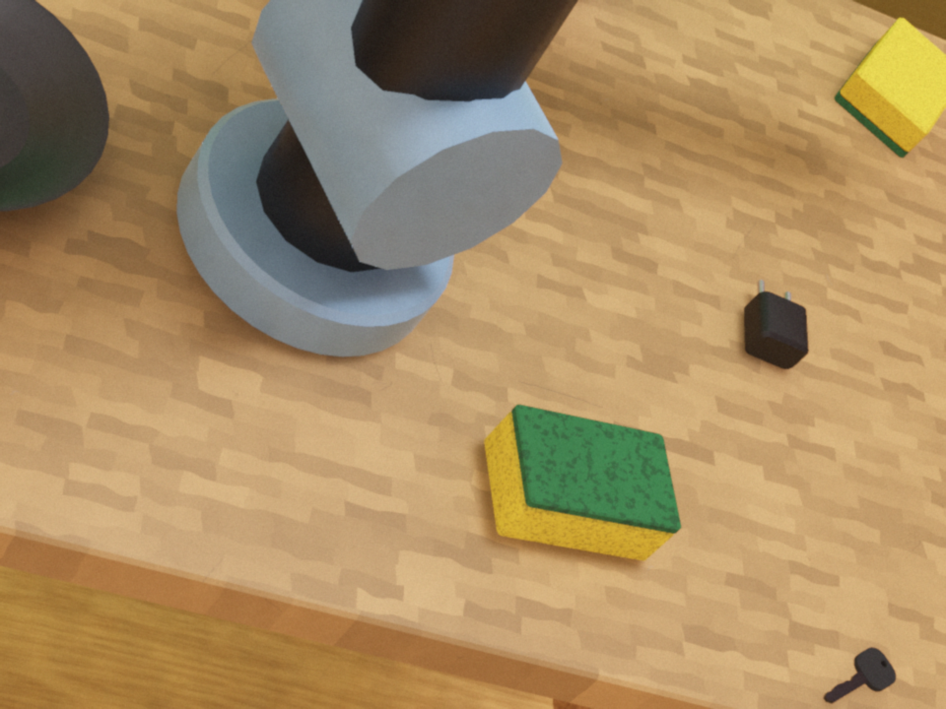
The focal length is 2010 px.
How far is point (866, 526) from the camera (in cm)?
113.0
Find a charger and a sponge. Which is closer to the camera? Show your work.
Charger: pixel (776, 329), depth ≈ 115.1 cm
Sponge: pixel (580, 483), depth ≈ 98.9 cm
Comparison: 98.9 < 115.1
Answer: sponge
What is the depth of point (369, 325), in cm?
98.4
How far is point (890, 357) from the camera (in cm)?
122.9
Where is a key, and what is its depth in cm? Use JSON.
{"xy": [865, 675], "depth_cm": 105.8}
